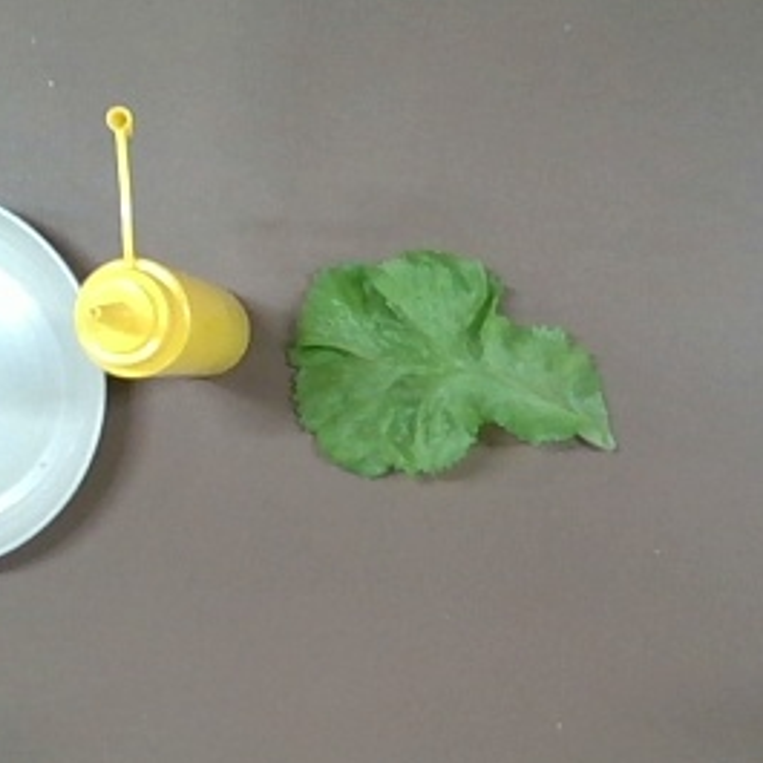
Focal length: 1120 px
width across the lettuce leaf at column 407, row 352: 14.3 cm.
